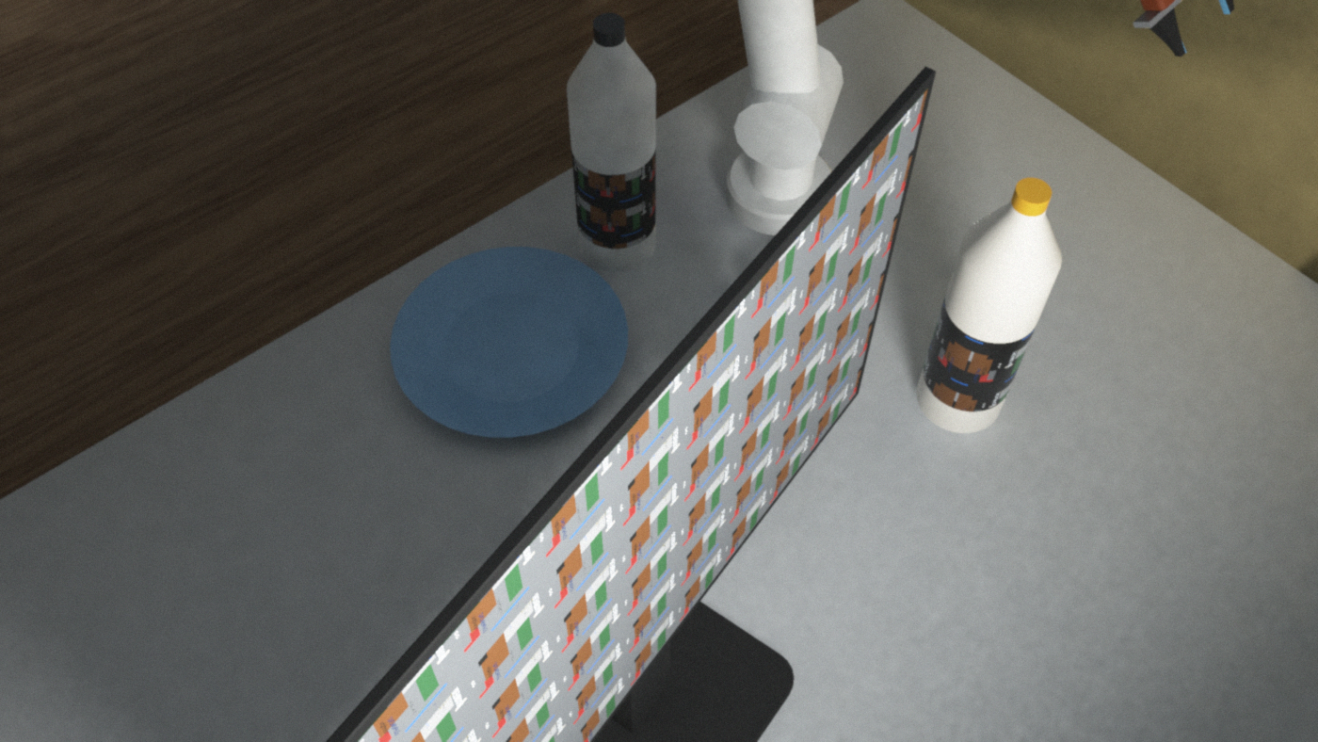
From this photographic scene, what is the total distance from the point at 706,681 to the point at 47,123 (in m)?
0.824

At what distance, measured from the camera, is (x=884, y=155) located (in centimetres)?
79.2

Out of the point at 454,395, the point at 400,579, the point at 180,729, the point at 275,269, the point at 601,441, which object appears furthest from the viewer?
the point at 275,269

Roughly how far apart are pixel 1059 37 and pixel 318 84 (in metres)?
0.871

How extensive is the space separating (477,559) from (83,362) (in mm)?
580

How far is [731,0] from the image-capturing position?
5.830ft

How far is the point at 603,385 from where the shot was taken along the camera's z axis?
1.266 metres

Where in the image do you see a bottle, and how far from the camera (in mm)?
(614,151), 1223 mm

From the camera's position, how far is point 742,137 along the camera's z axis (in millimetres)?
1311

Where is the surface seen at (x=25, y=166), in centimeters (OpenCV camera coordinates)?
(-62.1, -20.1, 120.5)

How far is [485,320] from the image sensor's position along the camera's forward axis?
133.3 cm

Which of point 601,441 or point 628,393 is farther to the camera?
point 628,393

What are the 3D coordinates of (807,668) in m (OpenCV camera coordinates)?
(0.134, 0.269, 1.112)

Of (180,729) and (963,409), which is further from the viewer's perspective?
(963,409)

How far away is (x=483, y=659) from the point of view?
635 millimetres

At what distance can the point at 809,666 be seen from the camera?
3.651ft

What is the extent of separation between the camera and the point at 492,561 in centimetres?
59.4

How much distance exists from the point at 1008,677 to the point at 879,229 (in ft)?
1.543
